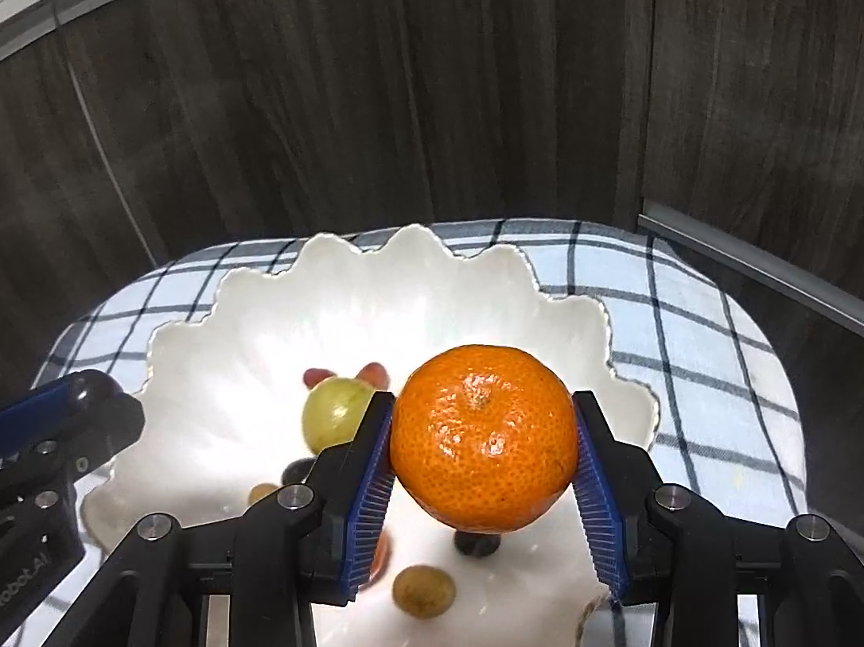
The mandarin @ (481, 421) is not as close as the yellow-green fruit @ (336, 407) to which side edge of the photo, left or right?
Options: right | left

left

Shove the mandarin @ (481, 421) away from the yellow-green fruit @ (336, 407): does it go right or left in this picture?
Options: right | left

right

